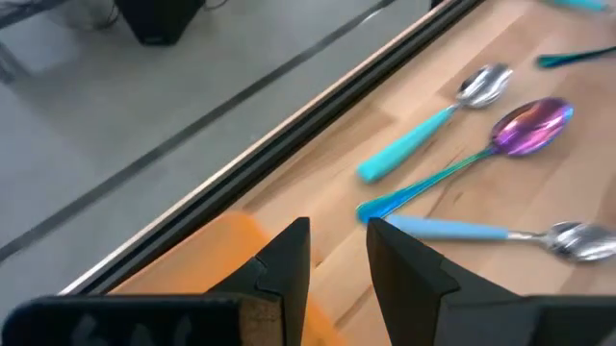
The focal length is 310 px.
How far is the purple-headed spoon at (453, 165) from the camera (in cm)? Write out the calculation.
Actual size ≈ 20.1 cm
Edge pixels: (357, 214), (572, 107)
Apparent size = √((572 − 357)² + (214 − 107)²) = 240 px
Distance = focal length × actual size / apparent size = 310 × 20.1 / 240 = 26.0 cm
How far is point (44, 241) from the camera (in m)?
1.269
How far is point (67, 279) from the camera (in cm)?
116.2
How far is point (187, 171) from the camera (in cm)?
138.7
